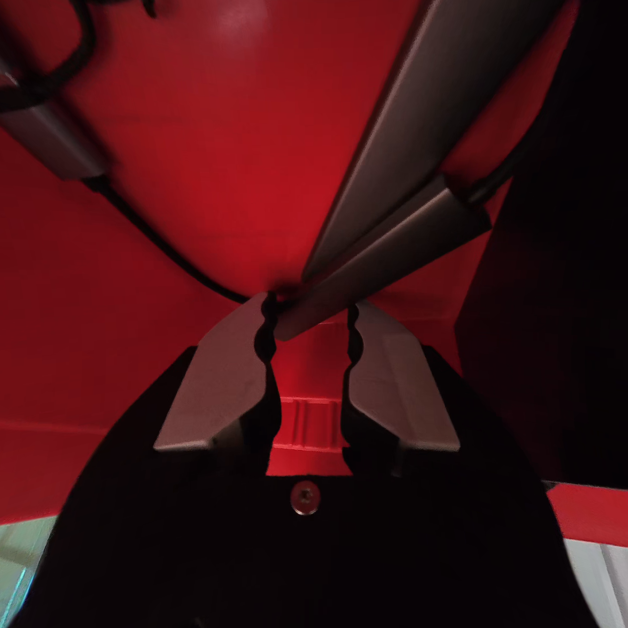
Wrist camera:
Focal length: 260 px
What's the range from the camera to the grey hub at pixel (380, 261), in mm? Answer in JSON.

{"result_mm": 89}

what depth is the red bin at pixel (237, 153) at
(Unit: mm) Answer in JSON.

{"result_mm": 77}

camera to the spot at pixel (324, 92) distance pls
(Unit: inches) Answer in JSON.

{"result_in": 2.5}

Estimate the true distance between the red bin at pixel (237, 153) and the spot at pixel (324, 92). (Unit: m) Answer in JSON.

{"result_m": 0.029}

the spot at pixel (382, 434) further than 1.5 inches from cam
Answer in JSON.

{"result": true}

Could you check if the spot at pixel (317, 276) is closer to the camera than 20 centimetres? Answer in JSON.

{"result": true}

